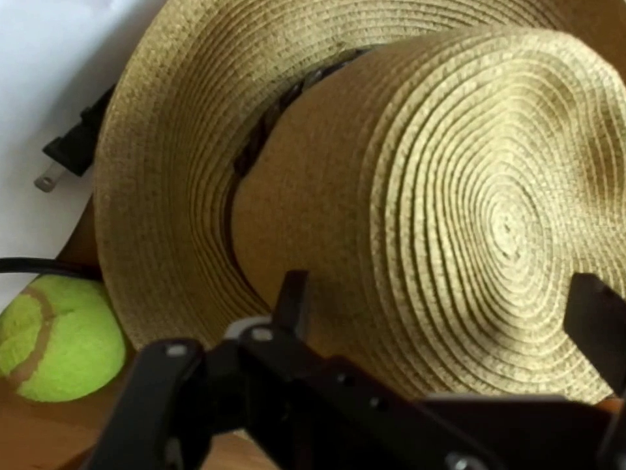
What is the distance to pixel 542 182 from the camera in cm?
19.5

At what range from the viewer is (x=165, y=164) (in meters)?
0.23

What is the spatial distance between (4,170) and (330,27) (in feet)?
0.55

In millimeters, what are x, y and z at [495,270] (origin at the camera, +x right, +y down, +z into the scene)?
(65, 13, 166)

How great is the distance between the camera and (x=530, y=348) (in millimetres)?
164

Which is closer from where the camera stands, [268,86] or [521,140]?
[521,140]

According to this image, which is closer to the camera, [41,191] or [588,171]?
[588,171]

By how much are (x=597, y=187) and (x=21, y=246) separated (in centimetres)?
27.0

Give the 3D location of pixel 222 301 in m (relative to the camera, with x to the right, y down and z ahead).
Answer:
(-0.043, 0.032, 0.232)

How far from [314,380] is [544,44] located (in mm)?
145

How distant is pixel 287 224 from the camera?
0.550ft

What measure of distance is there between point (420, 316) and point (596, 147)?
123 mm

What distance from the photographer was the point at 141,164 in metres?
0.23

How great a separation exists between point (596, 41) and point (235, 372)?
26.4 cm

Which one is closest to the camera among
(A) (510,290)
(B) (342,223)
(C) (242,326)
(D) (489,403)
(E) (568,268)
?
(D) (489,403)

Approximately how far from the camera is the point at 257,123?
0.737 feet

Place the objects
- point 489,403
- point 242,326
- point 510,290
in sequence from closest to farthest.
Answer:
1. point 489,403
2. point 242,326
3. point 510,290

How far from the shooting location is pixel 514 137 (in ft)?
0.59

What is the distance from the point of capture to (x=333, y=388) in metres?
0.09

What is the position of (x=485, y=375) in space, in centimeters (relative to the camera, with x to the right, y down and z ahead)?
(5.6, 4.6, 15.3)

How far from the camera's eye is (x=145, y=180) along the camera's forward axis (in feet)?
0.75

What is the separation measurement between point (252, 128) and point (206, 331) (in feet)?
0.33

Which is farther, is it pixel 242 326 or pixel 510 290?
pixel 510 290
